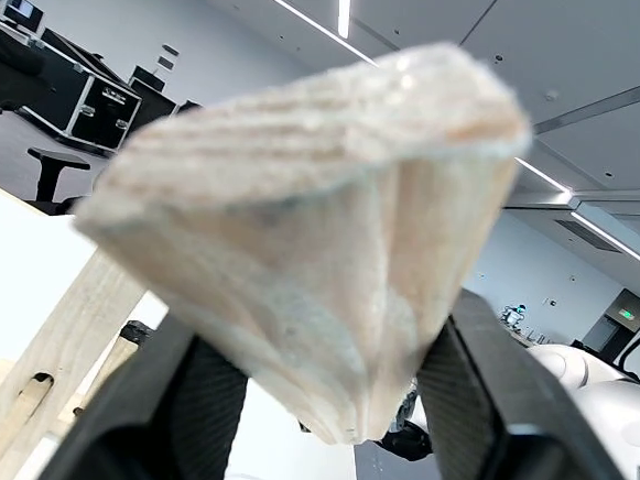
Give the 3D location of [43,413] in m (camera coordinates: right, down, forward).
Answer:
(-0.159, 0.100, 0.189)

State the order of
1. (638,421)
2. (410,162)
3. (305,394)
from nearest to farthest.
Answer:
(410,162)
(305,394)
(638,421)

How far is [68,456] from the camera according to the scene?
0.044 metres

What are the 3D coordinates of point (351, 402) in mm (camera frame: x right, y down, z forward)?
(8, 38, 76)

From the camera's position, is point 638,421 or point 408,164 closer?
point 408,164

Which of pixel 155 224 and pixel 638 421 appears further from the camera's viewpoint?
pixel 638 421

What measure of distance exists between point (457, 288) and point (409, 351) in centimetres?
1.7

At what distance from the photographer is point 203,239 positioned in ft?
0.166

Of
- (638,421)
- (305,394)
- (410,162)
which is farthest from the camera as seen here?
(638,421)

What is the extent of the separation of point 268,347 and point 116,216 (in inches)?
1.31

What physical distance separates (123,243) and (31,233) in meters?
0.706

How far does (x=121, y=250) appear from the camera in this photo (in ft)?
0.171

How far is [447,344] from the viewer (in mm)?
63

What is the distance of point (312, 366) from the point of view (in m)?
0.065

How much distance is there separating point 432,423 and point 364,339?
2.9 cm

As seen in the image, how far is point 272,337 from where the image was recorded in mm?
60

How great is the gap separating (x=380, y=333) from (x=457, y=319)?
0.052 ft

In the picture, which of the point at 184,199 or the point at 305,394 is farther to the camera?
the point at 305,394

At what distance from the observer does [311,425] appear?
93 millimetres

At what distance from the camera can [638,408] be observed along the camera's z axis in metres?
0.211

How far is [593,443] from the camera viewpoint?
43mm

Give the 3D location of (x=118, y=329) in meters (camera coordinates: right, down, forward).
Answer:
(-0.123, 0.055, 0.203)
